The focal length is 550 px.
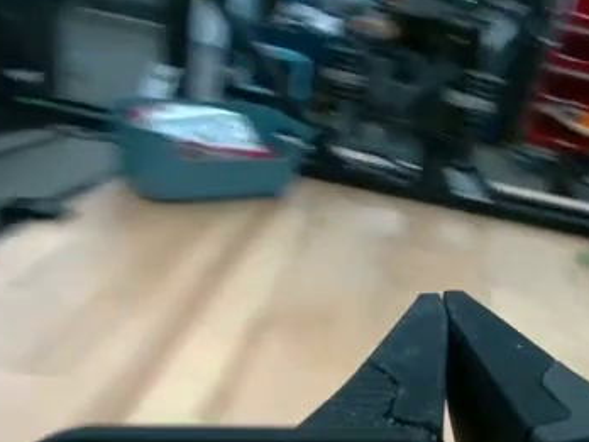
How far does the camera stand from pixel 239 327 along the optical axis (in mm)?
407

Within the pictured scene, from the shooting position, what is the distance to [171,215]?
570mm

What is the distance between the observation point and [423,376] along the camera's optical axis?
6.8 centimetres

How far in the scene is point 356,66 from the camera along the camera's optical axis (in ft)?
1.822

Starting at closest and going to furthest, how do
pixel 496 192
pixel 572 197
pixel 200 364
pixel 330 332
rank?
pixel 200 364, pixel 330 332, pixel 496 192, pixel 572 197

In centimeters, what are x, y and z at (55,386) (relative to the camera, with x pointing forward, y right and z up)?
(33.3, -13.2, -9.4)

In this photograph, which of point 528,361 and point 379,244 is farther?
point 379,244

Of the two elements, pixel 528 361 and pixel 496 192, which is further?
pixel 496 192

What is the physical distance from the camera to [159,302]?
426 mm

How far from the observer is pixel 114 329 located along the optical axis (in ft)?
1.276

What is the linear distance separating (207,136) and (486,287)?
1.088ft

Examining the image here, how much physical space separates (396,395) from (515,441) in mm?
15

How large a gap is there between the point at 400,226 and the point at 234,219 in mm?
191

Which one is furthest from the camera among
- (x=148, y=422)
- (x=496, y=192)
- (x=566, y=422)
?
(x=496, y=192)

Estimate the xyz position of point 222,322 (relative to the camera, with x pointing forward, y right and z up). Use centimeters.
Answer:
(41.2, -5.0, -7.4)

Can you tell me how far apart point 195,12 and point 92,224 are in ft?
1.074

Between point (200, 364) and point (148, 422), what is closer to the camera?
point (148, 422)

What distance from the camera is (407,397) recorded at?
0.062 m

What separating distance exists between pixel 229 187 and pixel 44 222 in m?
0.181

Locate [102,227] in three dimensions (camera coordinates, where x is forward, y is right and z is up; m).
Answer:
(0.525, -0.168, -0.006)

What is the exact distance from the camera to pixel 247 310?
1.410 feet

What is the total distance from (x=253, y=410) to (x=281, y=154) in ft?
1.299

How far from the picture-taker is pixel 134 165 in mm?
593
